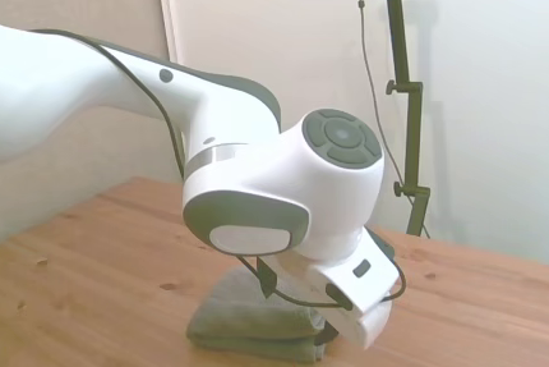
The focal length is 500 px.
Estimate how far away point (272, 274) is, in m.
0.64
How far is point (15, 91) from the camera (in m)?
0.35
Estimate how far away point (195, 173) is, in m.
0.44
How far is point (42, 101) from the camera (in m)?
0.36
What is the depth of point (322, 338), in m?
0.60
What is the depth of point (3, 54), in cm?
35.0
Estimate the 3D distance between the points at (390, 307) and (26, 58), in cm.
41.7
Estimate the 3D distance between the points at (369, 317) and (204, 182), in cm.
22.1
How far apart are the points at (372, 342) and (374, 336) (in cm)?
0.8
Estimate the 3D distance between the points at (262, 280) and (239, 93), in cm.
28.9
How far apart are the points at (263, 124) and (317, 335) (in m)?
0.30
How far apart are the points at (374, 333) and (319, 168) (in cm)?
21.9
